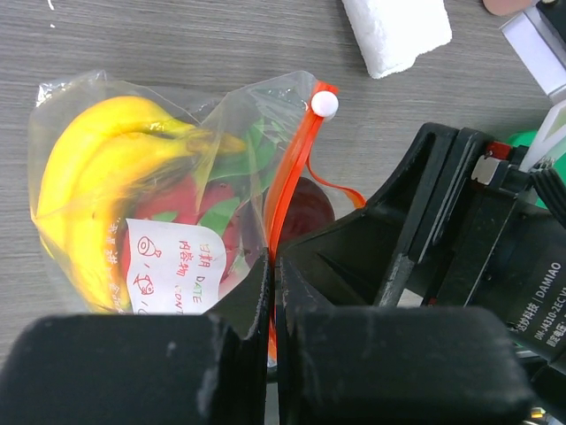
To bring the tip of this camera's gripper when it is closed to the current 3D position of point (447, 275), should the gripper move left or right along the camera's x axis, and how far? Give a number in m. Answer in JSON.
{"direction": "right", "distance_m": 0.068}

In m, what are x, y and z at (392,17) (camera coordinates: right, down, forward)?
(0.094, -0.170, 0.297)

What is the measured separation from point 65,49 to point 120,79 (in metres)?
0.048

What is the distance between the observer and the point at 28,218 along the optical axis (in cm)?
30.9

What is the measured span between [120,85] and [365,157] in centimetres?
24.9

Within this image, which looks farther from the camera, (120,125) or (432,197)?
(120,125)

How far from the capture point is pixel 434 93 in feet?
1.254

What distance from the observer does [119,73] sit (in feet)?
1.001

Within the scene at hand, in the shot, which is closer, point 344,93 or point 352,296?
point 352,296

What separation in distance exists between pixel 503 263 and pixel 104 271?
0.763 feet

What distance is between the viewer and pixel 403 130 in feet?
1.251

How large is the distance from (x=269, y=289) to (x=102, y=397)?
7.2 cm

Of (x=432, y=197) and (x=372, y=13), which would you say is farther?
(x=372, y=13)

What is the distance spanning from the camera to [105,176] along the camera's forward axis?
247 mm

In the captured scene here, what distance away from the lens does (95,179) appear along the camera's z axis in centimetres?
24.5

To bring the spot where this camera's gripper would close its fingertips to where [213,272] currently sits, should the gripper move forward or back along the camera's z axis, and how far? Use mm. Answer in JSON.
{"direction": "forward", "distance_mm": 61}

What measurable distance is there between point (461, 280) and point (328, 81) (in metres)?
0.271

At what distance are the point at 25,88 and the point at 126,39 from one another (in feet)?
0.308

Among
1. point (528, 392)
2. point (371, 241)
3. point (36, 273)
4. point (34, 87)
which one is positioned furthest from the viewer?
point (36, 273)

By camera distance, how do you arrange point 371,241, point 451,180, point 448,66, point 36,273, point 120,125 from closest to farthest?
point 451,180 → point 371,241 → point 120,125 → point 36,273 → point 448,66

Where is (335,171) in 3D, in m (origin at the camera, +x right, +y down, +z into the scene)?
(0.055, -0.046, 0.371)

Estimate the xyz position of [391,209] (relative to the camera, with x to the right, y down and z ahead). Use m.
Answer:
(0.045, -0.002, 0.144)

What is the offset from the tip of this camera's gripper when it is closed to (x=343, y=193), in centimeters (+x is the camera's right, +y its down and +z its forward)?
(6.8, -4.1, 22.6)

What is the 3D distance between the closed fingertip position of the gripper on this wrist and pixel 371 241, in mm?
43

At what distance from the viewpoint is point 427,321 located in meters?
0.034

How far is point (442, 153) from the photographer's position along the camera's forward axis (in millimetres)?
121

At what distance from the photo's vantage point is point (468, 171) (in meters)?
0.128
